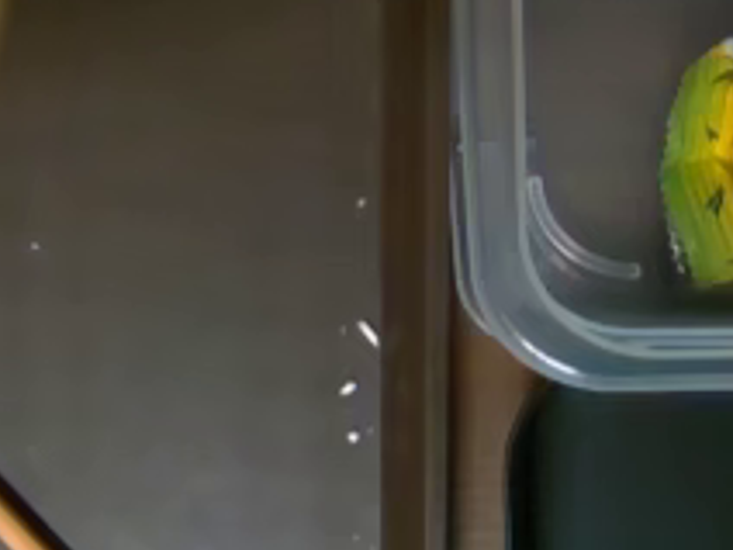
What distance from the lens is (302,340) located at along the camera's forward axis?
276mm

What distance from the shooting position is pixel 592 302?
0.880ft

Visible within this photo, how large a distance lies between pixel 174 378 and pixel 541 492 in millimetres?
91

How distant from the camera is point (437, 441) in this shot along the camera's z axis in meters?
0.28

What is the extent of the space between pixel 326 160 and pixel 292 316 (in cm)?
3.8

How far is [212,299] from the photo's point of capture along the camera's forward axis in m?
0.28

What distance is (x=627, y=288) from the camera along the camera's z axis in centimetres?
27.0

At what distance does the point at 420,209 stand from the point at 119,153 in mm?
74

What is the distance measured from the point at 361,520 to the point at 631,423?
0.07 meters

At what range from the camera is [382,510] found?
276 mm

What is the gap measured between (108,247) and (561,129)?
0.354 ft

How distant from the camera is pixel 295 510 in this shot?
10.87 inches

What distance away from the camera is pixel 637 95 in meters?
0.27

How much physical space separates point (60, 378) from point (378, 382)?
0.08 m

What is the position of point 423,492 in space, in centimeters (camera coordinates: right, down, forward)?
(1.3, 5.2, 27.5)

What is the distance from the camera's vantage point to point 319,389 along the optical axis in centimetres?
27.6

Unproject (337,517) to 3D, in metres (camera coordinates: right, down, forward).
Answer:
(-0.007, 0.059, 0.276)

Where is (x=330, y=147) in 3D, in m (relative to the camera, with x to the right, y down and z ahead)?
(-0.010, -0.030, 0.275)
